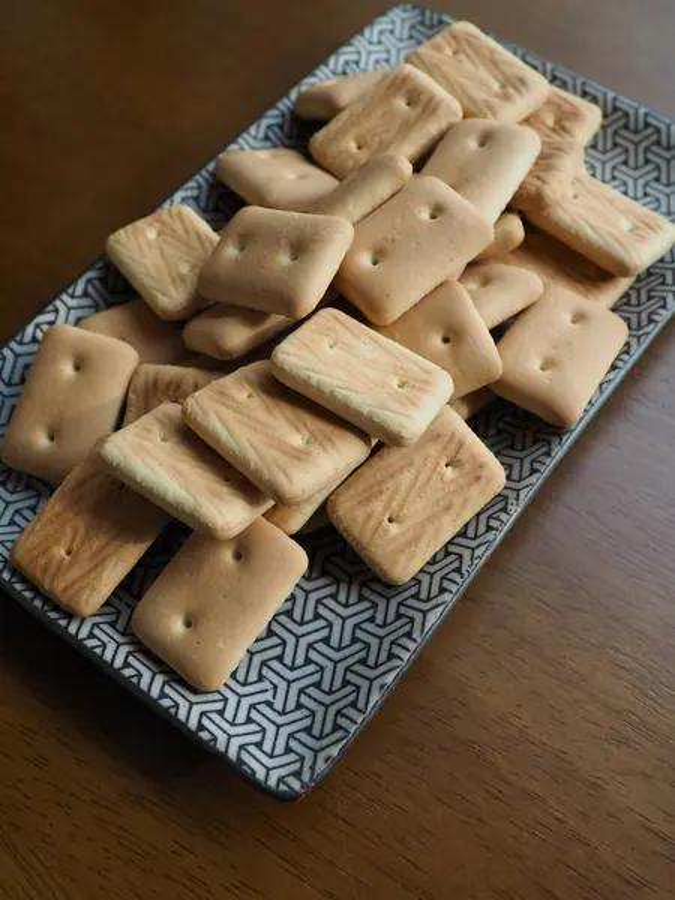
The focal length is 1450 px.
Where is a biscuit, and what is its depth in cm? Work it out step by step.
Position in the image: (275, 434)
Edge pixels: (192, 395), (350, 470)
Size in pixels = sqrt((350 - 192)^2 + (470 - 395)^2) = 175 px
True size ≈ 4.5 cm
Depth = focal length * true size / size in pixels = 1450 * 4.5 / 175 = 37.3 cm
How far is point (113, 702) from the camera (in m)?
0.376
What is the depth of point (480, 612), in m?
0.389
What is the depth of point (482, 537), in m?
0.387
